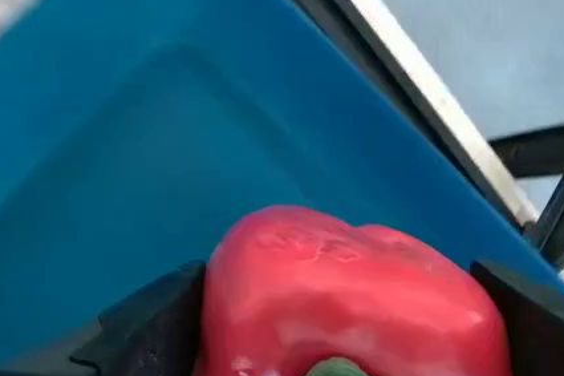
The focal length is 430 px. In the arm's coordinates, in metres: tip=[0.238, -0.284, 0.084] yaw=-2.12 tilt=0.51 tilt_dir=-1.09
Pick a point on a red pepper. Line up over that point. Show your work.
Red pepper: at (354, 324)
Spot straight below the gripper: (341, 281)
Error right in the image ~ -0.009 m (as if seen from straight overhead; perspective puts the point's pixel right of the landing spot)
Error up in the image ~ -0.005 m
Image right, in the arm's axes = (cos(yaw), sin(yaw)) = (cos(-2.12), sin(-2.12)) = (-0.522, -0.853)
Image up, in the arm's axes = (-sin(yaw), cos(yaw)) = (0.853, -0.522)
Move = error right * image right + error up * image up = -0.009 * (-0.522, -0.853) + (-0.005) * (0.853, -0.522) = (0.000, 0.010) m
New position = tip + move = (0.238, -0.284) + (0.000, 0.010) = (0.238, -0.274) m
Distance to move = sqrt(0.000**2 + 0.010**2) = 0.010 m
Lined up already (within 0.02 m)? 0.010 < 0.02, so yes
